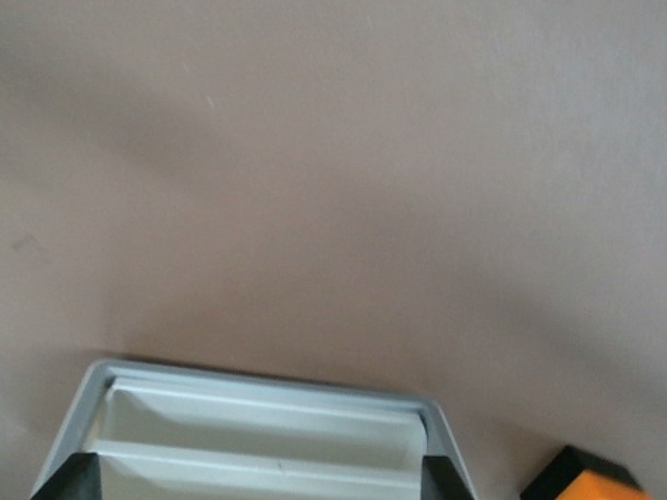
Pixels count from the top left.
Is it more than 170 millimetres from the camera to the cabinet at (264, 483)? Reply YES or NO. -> YES
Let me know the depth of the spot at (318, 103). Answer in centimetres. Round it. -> Approximately 35 centimetres.
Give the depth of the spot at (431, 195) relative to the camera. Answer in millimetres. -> The depth is 386 millimetres.
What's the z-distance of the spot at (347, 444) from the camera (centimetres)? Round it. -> Somewhere near 45 centimetres.
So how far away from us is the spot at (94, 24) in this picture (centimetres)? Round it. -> 33 centimetres, roughly.
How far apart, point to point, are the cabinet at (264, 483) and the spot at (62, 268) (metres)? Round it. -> About 0.22 metres.
